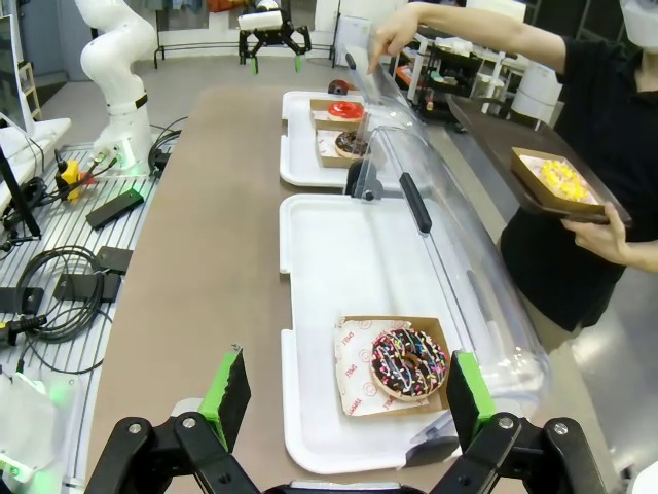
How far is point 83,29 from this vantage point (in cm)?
288.6

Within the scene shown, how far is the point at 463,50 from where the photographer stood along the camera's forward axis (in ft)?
8.809

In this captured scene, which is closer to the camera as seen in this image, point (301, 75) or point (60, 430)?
point (60, 430)

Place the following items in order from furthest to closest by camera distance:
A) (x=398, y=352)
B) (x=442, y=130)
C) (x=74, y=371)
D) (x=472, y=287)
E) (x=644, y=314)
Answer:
(x=442, y=130) > (x=644, y=314) > (x=74, y=371) > (x=398, y=352) > (x=472, y=287)

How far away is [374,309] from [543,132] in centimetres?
52.2

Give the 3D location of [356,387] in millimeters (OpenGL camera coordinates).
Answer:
(32, -160, -427)

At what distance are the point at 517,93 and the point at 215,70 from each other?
3.072 meters

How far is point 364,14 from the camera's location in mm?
3697

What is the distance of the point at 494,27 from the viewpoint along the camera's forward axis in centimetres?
56.8

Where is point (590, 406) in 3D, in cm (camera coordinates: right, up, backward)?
(121.1, -70.1, -132.3)

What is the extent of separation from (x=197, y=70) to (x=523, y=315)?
13.441 feet

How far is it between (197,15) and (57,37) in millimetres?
1725

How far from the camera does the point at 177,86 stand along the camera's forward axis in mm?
3151

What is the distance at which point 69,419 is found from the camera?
0.464m

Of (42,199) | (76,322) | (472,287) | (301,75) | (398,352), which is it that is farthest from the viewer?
(301,75)

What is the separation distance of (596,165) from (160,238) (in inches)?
30.92

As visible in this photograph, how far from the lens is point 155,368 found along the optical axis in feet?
1.378

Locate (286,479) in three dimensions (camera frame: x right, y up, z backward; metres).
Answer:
(-0.046, -0.242, -0.350)

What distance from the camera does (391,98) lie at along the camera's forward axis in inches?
24.07

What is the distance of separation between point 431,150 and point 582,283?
0.428 metres

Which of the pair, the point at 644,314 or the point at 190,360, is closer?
the point at 190,360

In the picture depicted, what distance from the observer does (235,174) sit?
28.14 inches
